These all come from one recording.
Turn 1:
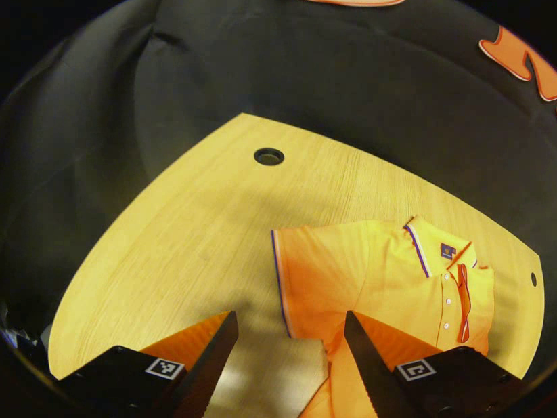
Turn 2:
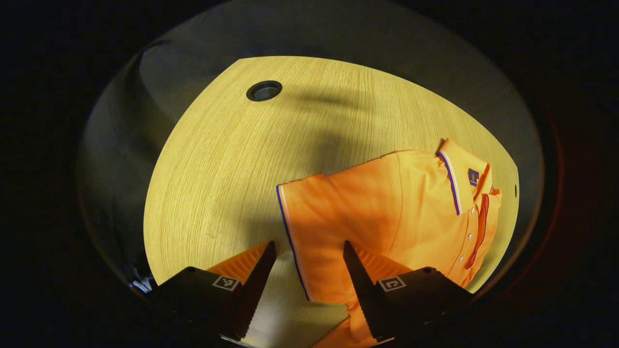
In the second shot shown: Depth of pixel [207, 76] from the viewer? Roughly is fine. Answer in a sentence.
The camera is 11 in from pixel [207, 76].

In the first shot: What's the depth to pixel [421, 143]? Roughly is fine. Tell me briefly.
15 in.

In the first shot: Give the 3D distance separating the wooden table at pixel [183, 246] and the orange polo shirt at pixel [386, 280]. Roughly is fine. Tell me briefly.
About 11 in apart.

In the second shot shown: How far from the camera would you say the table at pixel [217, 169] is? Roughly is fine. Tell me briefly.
Somewhere near 7 in.

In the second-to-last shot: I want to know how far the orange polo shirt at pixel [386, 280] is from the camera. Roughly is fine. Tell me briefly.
Maybe 10 in.

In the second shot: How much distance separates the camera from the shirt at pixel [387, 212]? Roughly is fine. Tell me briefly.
About 6 in from the camera.

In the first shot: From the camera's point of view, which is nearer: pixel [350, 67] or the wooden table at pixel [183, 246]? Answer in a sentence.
The wooden table at pixel [183, 246] is in front.

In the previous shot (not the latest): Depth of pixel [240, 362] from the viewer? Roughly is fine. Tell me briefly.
Estimated at 7 in.

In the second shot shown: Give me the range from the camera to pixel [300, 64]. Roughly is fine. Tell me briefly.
Approximately 10 in.

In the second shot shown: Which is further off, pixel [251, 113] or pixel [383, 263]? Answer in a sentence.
Pixel [251, 113] is further away.

